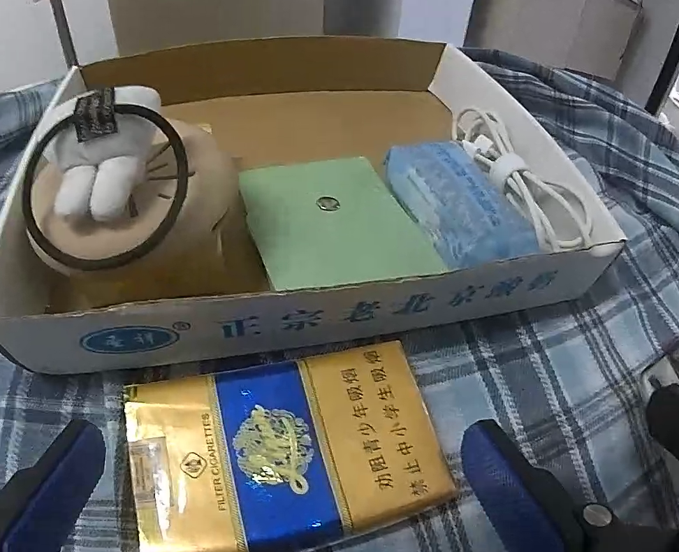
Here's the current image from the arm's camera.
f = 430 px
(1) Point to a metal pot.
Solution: not in view
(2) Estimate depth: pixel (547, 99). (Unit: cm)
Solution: 26.6cm
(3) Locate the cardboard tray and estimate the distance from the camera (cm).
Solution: (285, 326), 12.7cm
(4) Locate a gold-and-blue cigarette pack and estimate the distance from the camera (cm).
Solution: (288, 455), 10.4cm
